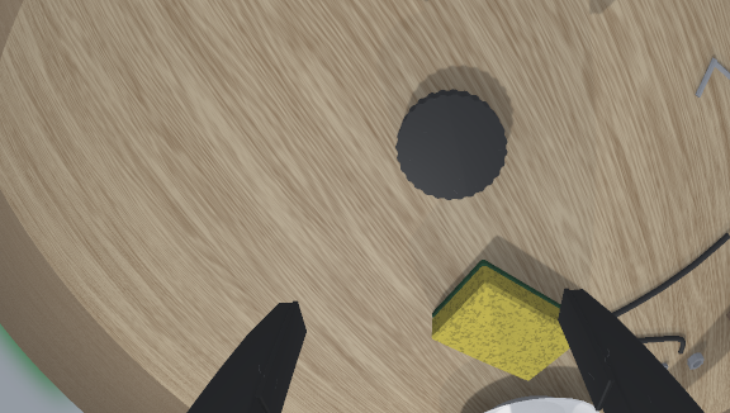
Input: Looking at this photo, is the sponge located at column 501, row 322 farther from the camera than point column 119, row 361?
A: No B: Yes
Output: A
Input: The cap located at column 451, row 145 is how far from the camera?
A: 109 mm B: 187 mm C: 323 mm D: 556 mm
Output: B
Input: From where the camera stands, is point column 444, row 150 or the nut located at column 695, row 361 closer?
A: the nut located at column 695, row 361 B: point column 444, row 150
Output: B
Input: Say which is nearer to the lens: point column 119, row 41 or point column 692, row 70.
A: point column 692, row 70 B: point column 119, row 41
Output: A
Input: distance camera point column 243, row 162
A: 593 mm B: 233 mm C: 945 mm D: 372 mm
Output: B
Input: Estimate how far from the lens point column 285, row 60 is.
A: 199 mm B: 132 mm
Output: A
Input: From this vantage point, how far off is point column 397, row 248?
A: 242 mm B: 931 mm C: 379 mm D: 594 mm
Output: A
